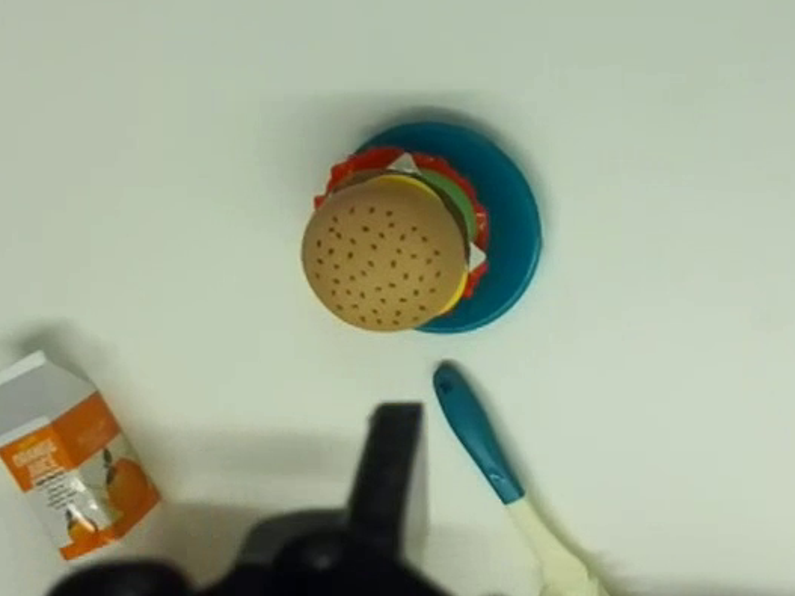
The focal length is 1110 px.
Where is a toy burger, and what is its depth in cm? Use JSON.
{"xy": [423, 228], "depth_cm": 45.2}
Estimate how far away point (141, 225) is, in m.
0.55
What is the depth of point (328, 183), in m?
0.52
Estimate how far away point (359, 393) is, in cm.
55.1
